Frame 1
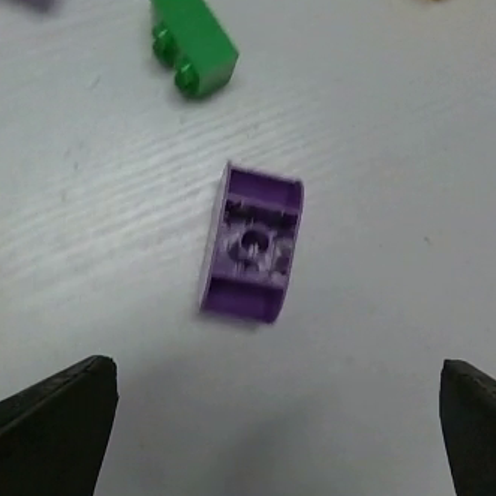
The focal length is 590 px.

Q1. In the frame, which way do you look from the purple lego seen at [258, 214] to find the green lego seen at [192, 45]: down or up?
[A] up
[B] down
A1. A

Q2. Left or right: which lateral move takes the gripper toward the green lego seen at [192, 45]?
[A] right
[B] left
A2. B

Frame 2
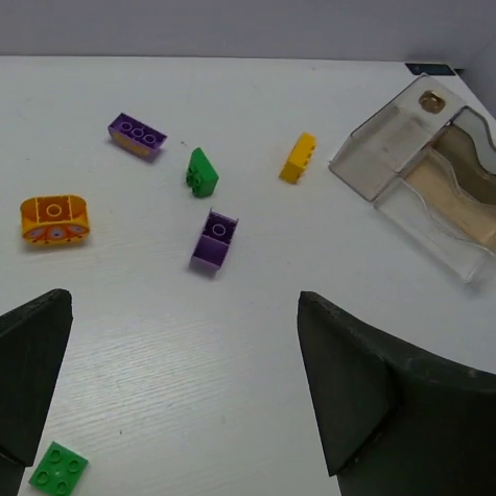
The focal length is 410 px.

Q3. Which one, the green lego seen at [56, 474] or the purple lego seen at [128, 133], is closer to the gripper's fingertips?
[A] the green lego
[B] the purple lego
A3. A

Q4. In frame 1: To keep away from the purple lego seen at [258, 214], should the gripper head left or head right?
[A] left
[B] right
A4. B

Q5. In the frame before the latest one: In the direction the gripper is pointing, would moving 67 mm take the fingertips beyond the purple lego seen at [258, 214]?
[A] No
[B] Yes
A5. A

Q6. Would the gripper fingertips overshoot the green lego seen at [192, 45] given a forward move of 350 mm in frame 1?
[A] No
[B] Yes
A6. B

